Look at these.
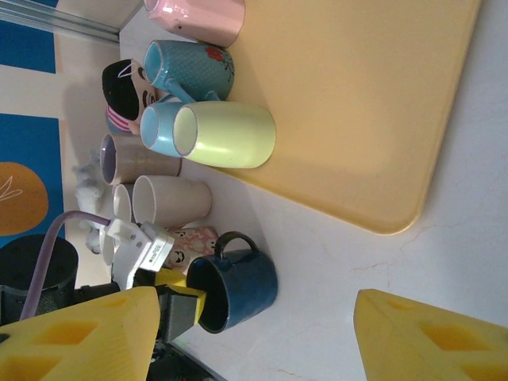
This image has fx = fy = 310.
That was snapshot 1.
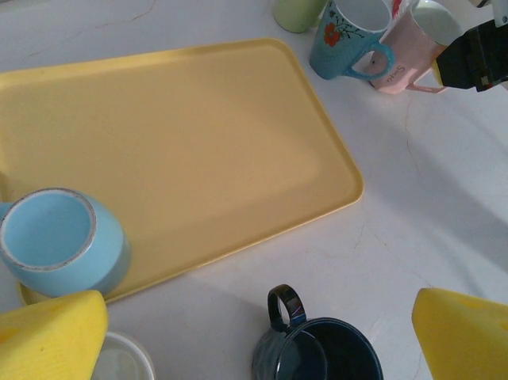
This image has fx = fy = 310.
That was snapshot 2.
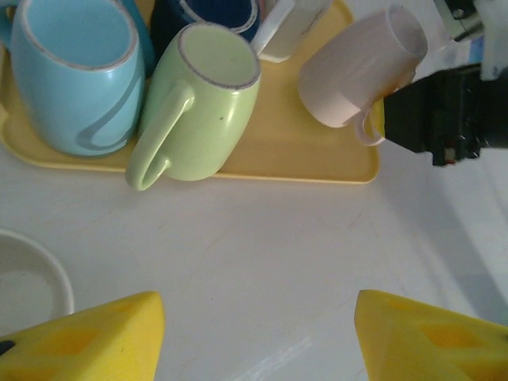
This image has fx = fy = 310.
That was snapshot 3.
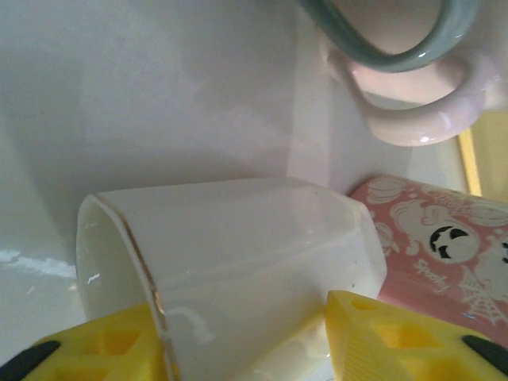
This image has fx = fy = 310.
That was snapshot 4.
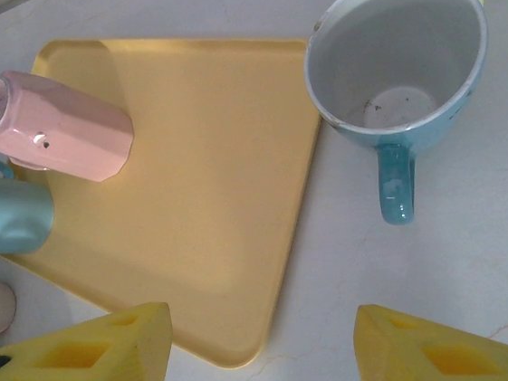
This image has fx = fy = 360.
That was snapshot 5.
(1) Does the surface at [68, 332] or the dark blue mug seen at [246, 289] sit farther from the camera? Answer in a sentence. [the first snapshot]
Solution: For the surface at [68, 332] versus the dark blue mug seen at [246, 289], the deeper object is the dark blue mug seen at [246, 289].
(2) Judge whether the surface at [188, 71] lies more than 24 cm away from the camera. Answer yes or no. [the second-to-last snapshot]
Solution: No.
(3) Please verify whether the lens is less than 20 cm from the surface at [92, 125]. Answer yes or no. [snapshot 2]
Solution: No.
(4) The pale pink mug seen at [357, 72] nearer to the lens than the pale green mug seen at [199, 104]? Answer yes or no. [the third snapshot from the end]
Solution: No.
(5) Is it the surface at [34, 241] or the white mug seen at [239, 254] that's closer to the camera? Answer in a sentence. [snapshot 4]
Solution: Between the surface at [34, 241] and the white mug seen at [239, 254], the one closer to the camera is the white mug seen at [239, 254].
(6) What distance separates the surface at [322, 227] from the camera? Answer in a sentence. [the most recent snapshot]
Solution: Looking through the camera, the surface at [322, 227] is about 26.8 cm away.
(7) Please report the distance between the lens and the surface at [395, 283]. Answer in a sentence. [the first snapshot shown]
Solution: The depth at the surface at [395, 283] is 28.2 cm.
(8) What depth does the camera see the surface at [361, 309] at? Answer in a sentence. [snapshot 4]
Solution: The surface at [361, 309] appears at a camera distance of 7.7 cm.
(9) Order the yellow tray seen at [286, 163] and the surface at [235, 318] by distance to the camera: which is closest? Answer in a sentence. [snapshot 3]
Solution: Between the yellow tray seen at [286, 163] and the surface at [235, 318], the lens is nearest to the surface at [235, 318].
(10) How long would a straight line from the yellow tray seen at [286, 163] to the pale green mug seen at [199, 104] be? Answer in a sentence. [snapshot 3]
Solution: The Euclidean distance from the yellow tray seen at [286, 163] to the pale green mug seen at [199, 104] measures 15.8 cm.
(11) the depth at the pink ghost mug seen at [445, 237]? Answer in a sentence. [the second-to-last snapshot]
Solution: From where the picture was taken, the pink ghost mug seen at [445, 237] is about 15.4 cm away.
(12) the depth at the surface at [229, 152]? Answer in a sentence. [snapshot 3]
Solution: The depth of the surface at [229, 152] is 26.1 cm.
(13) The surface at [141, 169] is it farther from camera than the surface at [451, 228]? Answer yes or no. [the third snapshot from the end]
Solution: No.
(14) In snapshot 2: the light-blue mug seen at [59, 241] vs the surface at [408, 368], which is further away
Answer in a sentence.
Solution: Comparing how far the light-blue mug seen at [59, 241] and the surface at [408, 368] are from the camera, the farther is the surface at [408, 368].
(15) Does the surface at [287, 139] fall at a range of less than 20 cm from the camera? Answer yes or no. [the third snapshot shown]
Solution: No.
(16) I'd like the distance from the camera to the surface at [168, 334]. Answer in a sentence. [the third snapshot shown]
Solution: The distance between the lens and the surface at [168, 334] is 24.8 cm.
